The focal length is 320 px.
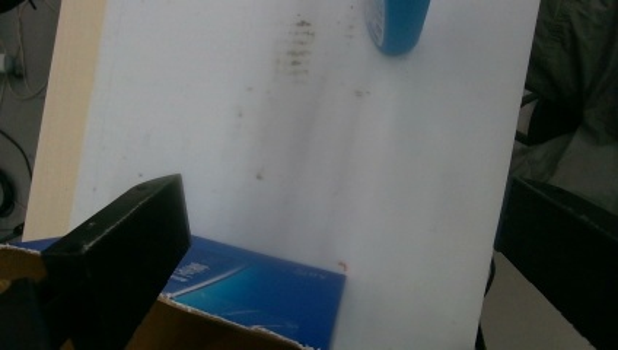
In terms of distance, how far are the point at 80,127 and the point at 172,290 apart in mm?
312

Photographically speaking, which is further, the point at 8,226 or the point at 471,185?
the point at 8,226

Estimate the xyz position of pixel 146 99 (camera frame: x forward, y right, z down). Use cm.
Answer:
(39.1, -20.2, -9.4)

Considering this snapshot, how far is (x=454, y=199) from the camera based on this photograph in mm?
325

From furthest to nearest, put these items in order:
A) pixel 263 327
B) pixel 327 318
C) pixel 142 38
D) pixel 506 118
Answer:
1. pixel 142 38
2. pixel 506 118
3. pixel 327 318
4. pixel 263 327

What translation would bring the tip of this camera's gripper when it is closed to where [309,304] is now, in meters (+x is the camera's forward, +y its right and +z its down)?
(0.132, -0.009, 0.093)

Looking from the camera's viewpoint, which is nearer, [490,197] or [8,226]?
[490,197]

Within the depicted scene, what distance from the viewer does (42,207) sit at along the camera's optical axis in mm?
416

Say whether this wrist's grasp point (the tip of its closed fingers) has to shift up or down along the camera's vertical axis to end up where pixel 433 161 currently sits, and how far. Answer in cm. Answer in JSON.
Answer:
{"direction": "up", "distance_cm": 2.2}

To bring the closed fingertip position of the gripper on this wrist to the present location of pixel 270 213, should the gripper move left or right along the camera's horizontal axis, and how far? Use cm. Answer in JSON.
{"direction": "left", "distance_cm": 5.4}

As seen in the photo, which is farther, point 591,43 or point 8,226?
point 8,226

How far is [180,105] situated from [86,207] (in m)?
0.18

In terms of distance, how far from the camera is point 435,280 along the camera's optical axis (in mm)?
326

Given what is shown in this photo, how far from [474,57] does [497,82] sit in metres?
0.04

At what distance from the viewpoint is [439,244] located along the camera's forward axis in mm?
326

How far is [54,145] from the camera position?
0.41m

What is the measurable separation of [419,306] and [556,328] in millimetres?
887

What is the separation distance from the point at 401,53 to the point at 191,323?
0.37m

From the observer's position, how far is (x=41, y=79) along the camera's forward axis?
4.438 feet

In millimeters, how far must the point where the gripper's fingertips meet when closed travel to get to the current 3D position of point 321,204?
237

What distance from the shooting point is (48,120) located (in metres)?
0.42

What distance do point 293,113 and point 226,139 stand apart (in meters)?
0.09

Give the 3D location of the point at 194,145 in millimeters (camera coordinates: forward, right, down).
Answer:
(378, -137, -36)

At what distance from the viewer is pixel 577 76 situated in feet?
1.43

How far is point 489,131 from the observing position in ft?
1.05

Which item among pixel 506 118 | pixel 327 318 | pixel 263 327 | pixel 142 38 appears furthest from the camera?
pixel 142 38

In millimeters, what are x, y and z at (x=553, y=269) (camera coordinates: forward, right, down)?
(74, 57, 22)
